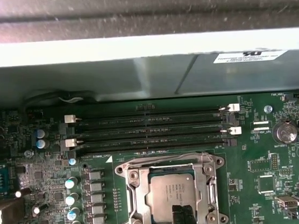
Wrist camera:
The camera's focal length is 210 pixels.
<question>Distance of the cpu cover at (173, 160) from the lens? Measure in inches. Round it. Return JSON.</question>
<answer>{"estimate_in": 8}</answer>
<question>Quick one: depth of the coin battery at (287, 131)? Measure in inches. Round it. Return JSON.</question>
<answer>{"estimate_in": 8}</answer>
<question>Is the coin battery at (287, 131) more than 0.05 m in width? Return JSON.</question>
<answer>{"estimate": false}</answer>
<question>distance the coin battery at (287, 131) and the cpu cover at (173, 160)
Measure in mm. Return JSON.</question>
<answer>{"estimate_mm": 112}</answer>
